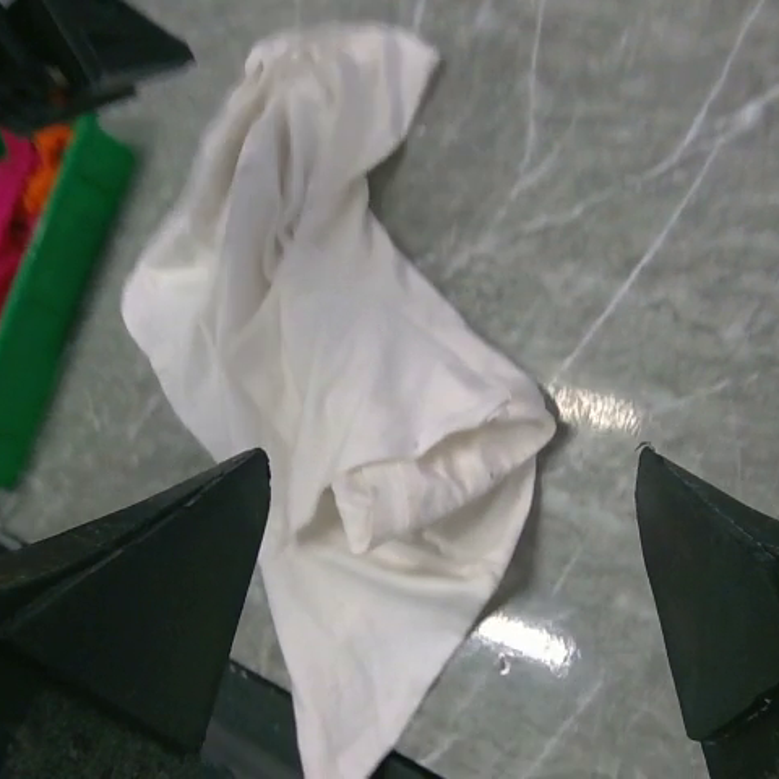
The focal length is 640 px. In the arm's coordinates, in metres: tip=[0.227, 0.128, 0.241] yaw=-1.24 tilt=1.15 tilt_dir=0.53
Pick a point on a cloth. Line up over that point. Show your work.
Cloth: at (294, 340)
Where the gripper would land: (642, 507)
Gap right in the image ≈ -0.245 m
Gap up in the image ≈ 0.127 m
Image right, in the arm's axes = (cos(yaw), sin(yaw)) = (cos(-1.24), sin(-1.24)) = (0.325, -0.946)
Image up, in the arm's axes = (-sin(yaw), cos(yaw)) = (0.946, 0.325)
Move = gap right × image right + gap up × image up = -0.245 × (0.325, -0.946) + 0.127 × (0.946, 0.325) = (0.041, 0.273) m
Target = tip + move = (0.227, 0.128) + (0.041, 0.273) = (0.268, 0.401) m
Length of the move = √(0.041² + 0.273²) = 0.276 m
Already lined up (within 0.02 m)? 0.276 ≥ 0.02, so no
